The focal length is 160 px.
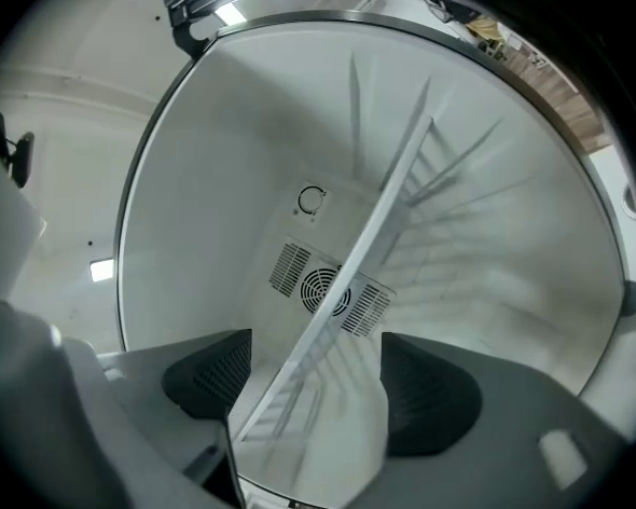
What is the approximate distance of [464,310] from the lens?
0.712 ft

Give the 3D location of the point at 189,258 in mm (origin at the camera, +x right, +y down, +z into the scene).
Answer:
(-138, 4, 148)

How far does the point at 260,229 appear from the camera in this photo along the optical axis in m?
0.254

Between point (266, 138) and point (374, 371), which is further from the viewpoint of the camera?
point (374, 371)

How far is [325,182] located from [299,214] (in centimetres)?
6.7

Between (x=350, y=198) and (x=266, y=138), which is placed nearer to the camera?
(x=266, y=138)

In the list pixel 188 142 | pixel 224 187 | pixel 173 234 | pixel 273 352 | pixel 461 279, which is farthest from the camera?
pixel 273 352

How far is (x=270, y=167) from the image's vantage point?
0.198 m

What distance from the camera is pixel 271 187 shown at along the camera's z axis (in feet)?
0.733

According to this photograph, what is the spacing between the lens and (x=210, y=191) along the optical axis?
0.138 metres

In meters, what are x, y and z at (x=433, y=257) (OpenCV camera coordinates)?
(0.186, 0.004, 0.230)

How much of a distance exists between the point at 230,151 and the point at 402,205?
24.3cm

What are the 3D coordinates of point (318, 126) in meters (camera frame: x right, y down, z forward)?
(0.001, -0.125, 0.136)

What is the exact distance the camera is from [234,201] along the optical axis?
0.175m

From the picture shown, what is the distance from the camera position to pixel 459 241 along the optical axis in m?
0.211

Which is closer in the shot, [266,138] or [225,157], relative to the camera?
[225,157]

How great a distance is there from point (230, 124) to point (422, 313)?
1.158ft

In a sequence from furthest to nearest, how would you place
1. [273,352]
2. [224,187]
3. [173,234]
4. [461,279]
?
[273,352] > [461,279] > [224,187] > [173,234]

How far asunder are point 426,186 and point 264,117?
0.189 m

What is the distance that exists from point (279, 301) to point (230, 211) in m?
0.174

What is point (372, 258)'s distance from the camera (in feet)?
0.821

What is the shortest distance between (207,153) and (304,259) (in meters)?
0.197

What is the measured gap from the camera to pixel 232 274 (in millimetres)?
238
